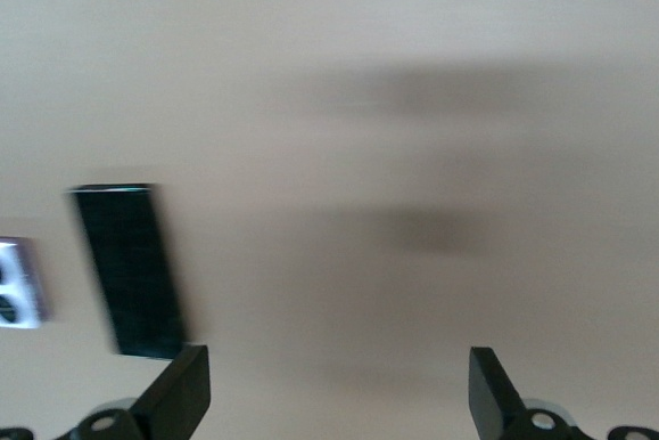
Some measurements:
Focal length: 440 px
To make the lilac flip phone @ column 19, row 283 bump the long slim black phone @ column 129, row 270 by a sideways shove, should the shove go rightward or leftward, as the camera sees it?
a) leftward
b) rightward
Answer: b)
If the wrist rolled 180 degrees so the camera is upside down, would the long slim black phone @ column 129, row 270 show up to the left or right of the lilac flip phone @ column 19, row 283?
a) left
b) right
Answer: a)
